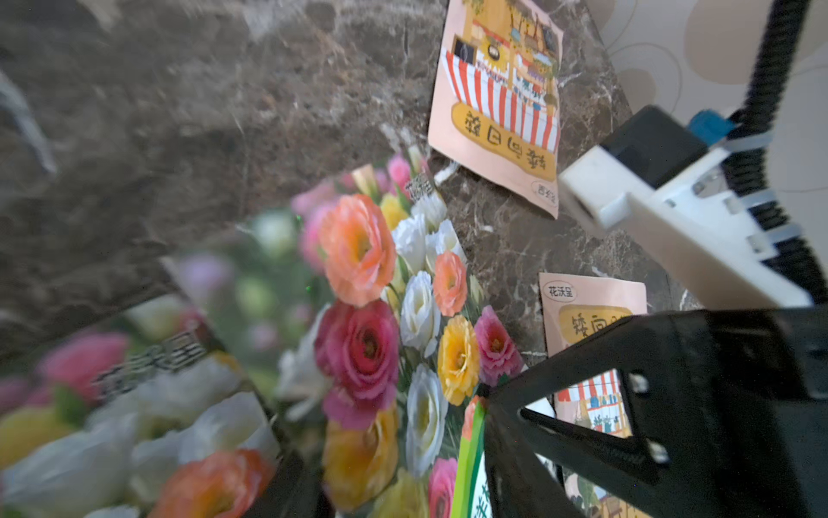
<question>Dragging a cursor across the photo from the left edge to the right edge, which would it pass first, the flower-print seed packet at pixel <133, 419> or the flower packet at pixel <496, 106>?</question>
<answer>the flower-print seed packet</answer>
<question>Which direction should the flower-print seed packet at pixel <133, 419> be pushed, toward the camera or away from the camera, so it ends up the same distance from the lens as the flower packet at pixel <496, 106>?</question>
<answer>away from the camera</answer>
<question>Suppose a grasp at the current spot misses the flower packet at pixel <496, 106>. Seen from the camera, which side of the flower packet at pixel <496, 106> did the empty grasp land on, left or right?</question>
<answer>left</answer>
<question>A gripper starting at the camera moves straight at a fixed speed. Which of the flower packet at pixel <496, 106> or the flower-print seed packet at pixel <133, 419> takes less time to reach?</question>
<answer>the flower-print seed packet</answer>
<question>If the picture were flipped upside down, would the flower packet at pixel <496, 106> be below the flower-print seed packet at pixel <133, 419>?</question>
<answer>yes</answer>
